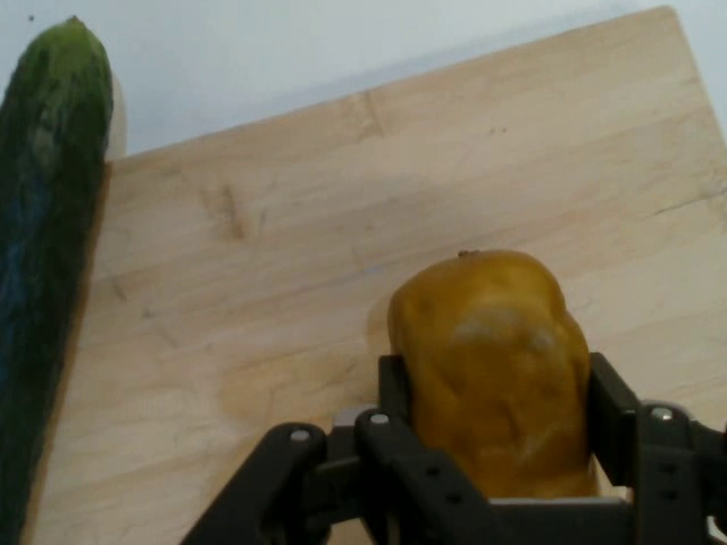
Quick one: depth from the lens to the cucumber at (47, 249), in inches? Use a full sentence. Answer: The cucumber at (47, 249) sits 9.1 inches from the camera.
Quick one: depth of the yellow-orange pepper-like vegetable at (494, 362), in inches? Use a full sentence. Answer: The yellow-orange pepper-like vegetable at (494, 362) sits 6.2 inches from the camera.
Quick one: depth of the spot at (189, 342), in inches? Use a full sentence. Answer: The spot at (189, 342) sits 9.6 inches from the camera.
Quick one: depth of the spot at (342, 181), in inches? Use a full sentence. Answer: The spot at (342, 181) sits 9.8 inches from the camera.
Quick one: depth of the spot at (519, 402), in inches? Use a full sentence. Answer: The spot at (519, 402) sits 6.2 inches from the camera.
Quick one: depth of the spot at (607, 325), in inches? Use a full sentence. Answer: The spot at (607, 325) sits 9.1 inches from the camera.
